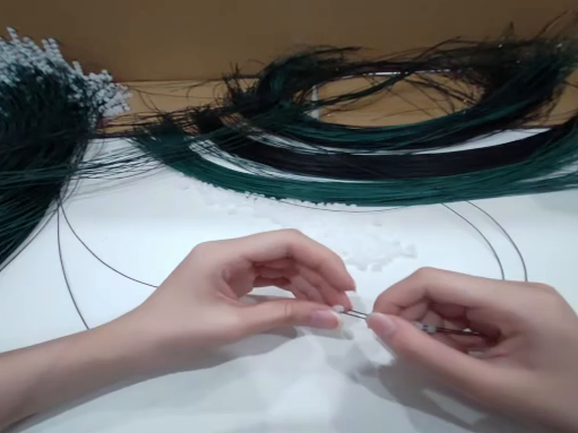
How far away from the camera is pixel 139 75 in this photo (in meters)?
0.612

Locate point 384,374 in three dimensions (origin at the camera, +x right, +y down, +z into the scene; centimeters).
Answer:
(5.2, 11.4, 18.1)

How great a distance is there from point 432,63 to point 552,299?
400mm

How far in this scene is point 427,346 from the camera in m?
0.142

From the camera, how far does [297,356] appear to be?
0.624 ft

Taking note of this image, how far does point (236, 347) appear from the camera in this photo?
19.4 centimetres

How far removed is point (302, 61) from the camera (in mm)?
486

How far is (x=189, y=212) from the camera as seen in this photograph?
0.989 ft

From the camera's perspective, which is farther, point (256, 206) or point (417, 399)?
point (256, 206)

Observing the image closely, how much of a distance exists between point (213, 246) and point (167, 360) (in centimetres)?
7.5

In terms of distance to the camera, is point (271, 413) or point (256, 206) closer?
point (271, 413)

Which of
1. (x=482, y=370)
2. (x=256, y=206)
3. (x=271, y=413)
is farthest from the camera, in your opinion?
(x=256, y=206)

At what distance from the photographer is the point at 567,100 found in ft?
1.410

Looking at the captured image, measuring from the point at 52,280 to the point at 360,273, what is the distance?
219 mm

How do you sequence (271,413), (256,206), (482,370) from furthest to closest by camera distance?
1. (256,206)
2. (271,413)
3. (482,370)

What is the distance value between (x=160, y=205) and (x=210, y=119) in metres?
0.166

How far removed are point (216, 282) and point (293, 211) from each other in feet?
0.474

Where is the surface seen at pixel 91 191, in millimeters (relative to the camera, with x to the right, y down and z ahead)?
(-184, -30, 328)

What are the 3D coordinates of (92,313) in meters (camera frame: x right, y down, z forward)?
(-0.130, 0.084, 0.213)

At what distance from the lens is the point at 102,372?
0.480 ft

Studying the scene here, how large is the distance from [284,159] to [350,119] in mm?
104

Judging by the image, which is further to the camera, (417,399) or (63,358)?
(417,399)

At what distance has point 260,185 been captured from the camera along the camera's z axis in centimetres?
32.4
